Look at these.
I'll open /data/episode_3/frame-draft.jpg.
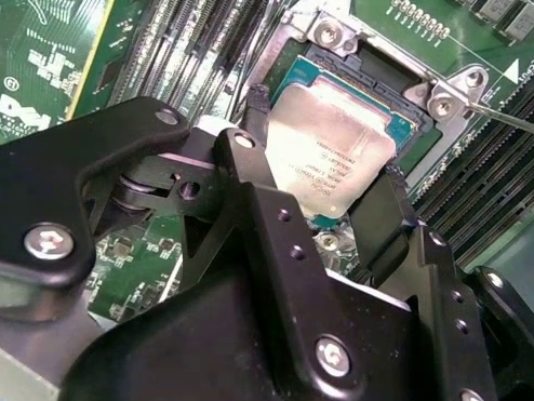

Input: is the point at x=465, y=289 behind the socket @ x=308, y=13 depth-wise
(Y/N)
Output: N
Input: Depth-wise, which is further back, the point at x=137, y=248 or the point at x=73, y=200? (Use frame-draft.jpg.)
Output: The point at x=137, y=248
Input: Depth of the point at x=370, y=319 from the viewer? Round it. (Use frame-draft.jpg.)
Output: 8 centimeters
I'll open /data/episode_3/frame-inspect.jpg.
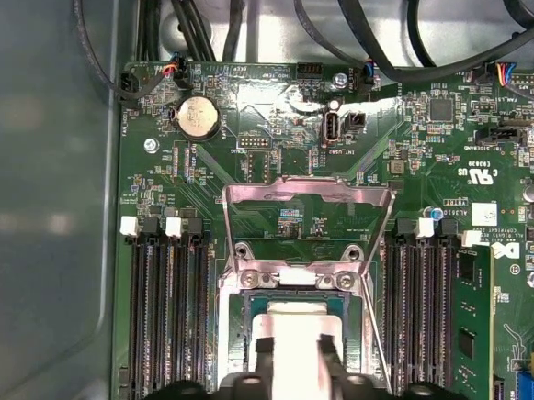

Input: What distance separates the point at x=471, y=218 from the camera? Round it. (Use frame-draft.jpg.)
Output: 17 centimeters
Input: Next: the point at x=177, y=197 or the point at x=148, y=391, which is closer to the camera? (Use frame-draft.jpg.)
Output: The point at x=148, y=391
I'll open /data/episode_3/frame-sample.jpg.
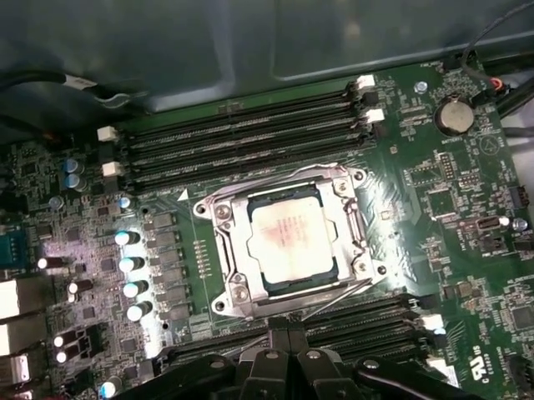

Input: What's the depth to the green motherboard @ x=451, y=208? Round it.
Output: 20 centimeters
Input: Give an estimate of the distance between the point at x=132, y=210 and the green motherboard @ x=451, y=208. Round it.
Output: 19 centimeters
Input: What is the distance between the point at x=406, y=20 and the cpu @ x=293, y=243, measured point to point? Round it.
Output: 13 centimeters
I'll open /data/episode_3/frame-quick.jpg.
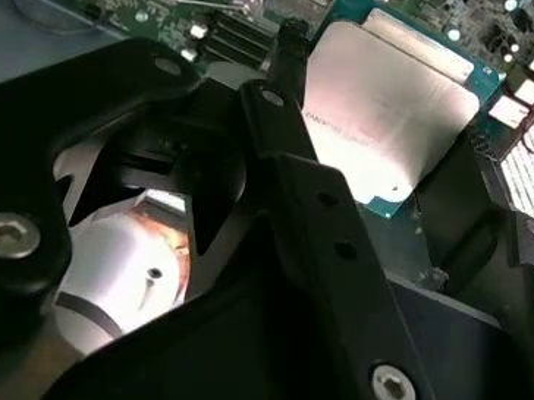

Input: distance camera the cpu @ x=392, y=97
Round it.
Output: 14 centimeters
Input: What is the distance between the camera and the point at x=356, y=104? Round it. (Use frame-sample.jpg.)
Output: 19 centimeters
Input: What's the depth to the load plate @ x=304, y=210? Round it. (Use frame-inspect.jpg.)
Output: 18 centimeters
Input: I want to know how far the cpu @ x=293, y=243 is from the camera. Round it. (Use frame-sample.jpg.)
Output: 18 centimeters
